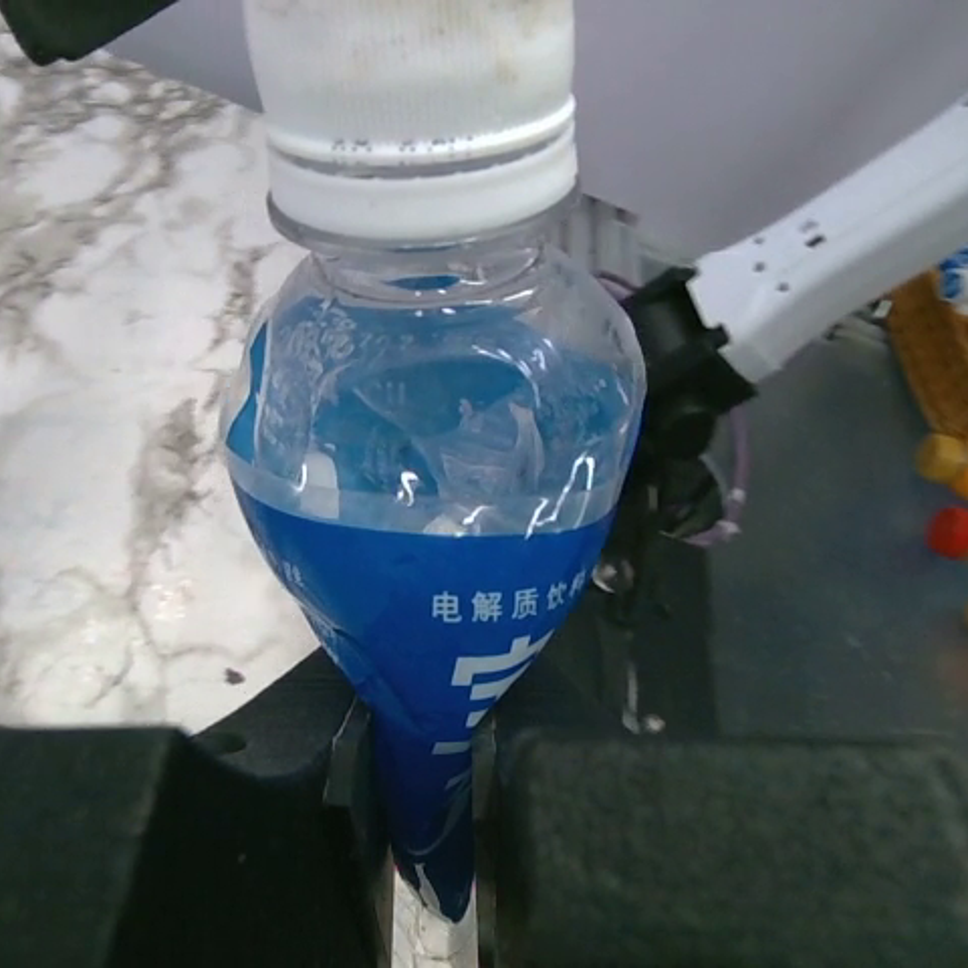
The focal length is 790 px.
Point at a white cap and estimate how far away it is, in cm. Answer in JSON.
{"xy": [420, 115], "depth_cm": 6.7}
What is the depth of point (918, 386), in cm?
75.3
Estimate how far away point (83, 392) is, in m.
0.44
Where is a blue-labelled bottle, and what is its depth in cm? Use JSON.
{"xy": [428, 432], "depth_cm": 7.8}
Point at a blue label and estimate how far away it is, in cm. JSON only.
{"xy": [434, 620], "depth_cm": 7.8}
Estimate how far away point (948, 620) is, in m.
0.62
